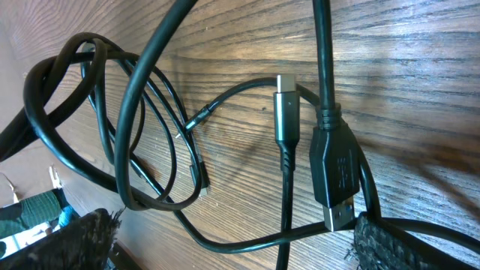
claw tip to the plug at pixel (334, 146) distance:
0.047 m
